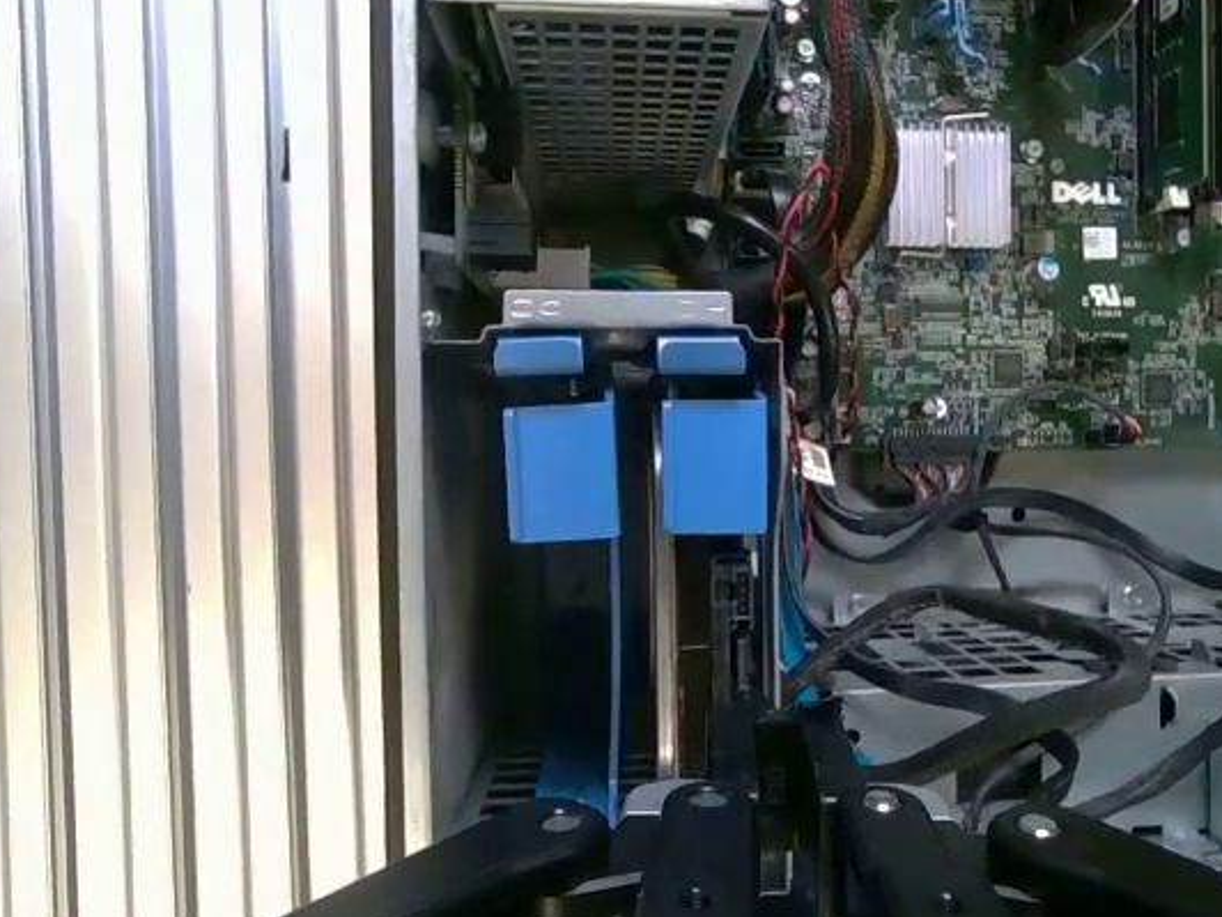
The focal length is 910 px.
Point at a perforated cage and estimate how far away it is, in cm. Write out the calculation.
Position in the image: (632, 95)
Opposite edges: (522, 104), (736, 108)
Apparent size = √((736 − 522)² + (108 − 104)²) = 214 px
Physical size ≈ 5.0 cm
Distance from the camera = focal length × physical size ÷ apparent size = 910 × 5.0 ÷ 214 = 21.3 cm
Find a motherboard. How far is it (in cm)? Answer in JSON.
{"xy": [1151, 221], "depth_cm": 33.1}
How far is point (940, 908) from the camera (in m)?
0.084
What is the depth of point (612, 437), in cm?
17.6
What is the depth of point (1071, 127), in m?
0.327
